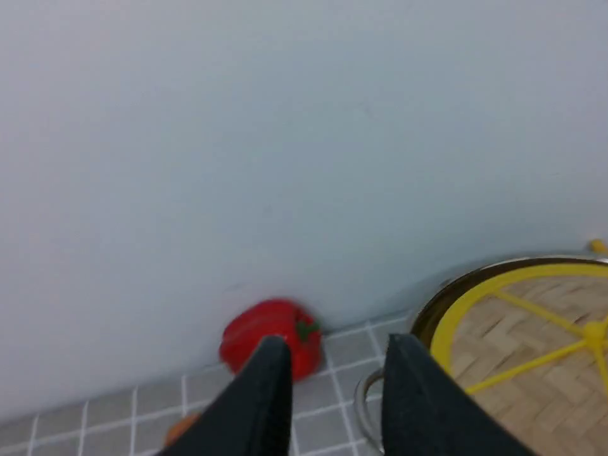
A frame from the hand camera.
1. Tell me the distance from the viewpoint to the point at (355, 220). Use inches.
20.5 inches from the camera.
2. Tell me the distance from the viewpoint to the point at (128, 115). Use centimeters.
The depth is 40.3 centimeters.
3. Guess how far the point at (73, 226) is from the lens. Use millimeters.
458 millimeters, roughly.
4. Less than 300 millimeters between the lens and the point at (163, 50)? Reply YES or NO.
NO
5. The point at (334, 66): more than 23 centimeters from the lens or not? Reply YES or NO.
YES
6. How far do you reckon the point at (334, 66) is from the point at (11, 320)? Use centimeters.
Looks like 35.2 centimeters.
